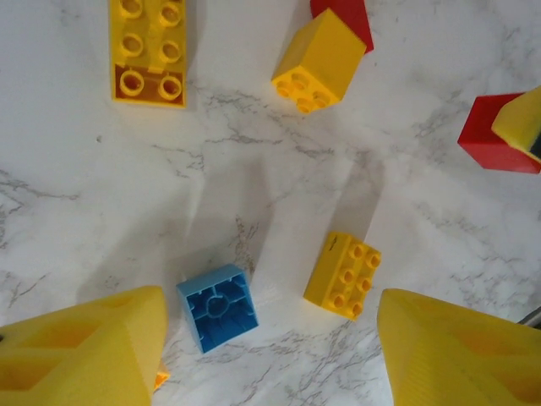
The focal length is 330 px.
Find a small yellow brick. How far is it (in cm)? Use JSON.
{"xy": [342, 274], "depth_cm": 19.8}
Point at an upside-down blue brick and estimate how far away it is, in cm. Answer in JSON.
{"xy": [217, 306], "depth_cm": 17.2}
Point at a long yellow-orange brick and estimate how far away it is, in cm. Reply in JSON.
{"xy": [148, 51], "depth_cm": 14.4}
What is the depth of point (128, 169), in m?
0.161
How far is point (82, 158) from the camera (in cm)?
15.1
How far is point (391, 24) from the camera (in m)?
0.239
